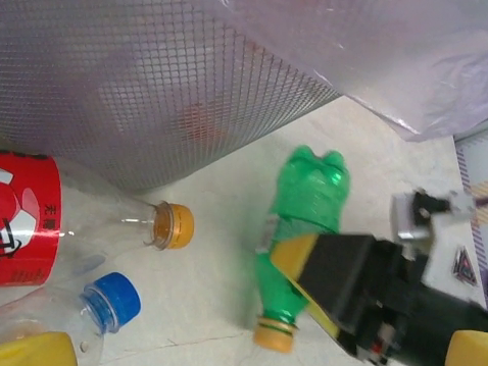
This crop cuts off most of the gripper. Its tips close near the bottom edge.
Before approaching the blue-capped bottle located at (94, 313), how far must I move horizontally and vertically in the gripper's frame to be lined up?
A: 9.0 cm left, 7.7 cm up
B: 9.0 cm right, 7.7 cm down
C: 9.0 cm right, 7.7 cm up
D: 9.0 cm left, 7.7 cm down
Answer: D: 9.0 cm left, 7.7 cm down
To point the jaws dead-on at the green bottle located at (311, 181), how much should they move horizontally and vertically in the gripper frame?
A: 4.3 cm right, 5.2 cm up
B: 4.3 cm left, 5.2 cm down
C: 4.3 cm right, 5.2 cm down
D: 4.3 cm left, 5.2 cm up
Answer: C: 4.3 cm right, 5.2 cm down
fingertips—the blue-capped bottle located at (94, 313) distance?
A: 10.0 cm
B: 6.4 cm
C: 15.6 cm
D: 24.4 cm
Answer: C: 15.6 cm
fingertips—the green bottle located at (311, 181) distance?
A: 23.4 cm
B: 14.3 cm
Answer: A: 23.4 cm
